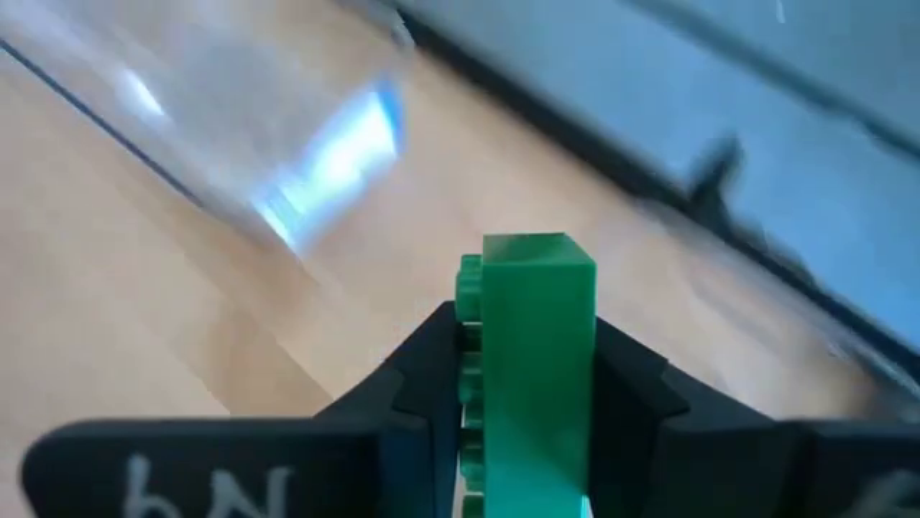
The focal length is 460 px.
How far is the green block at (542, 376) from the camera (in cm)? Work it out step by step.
Actual span ~ 1.8 cm
Endpoints: (483, 376), (591, 376)
Span in pixels = 591 - 483 = 108 px
Depth = focal length * actual span / span in pixels = 460 * 1.8 / 108 = 7.7 cm
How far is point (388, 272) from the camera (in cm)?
29.1
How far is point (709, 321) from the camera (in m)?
0.28
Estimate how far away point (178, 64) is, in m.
0.36
